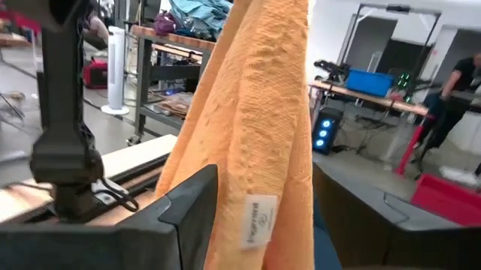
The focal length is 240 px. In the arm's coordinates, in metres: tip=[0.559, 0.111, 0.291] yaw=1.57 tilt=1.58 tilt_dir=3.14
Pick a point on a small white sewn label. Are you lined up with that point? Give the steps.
Small white sewn label: pixel (258, 222)
Going straight down, the gripper lands at: (258, 200)
Error right in the picture ≈ 0.002 m
Error up in the picture ≈ 0.000 m
Picture right, in the arm's axes = (cos(yaw), sin(yaw)) = (cos(1.57), sin(1.57)) = (0.001, 1.000)
Picture up, in the arm's axes = (-sin(yaw), cos(yaw)) = (-1.000, 0.001)
Move = error right * picture right + error up * picture up = 0.002 * (0.001, 1.000) + 0.000 * (-1.000, 0.001) = (0.000, 0.002) m
Target = tip + move = (0.559, 0.111) + (0.000, 0.002) = (0.559, 0.113) m
Distance to move = sqrt(0.000^2 + 0.002^2) = 0.002 m
Lined up (within 0.02 m)? 0.002 < 0.02, so yes
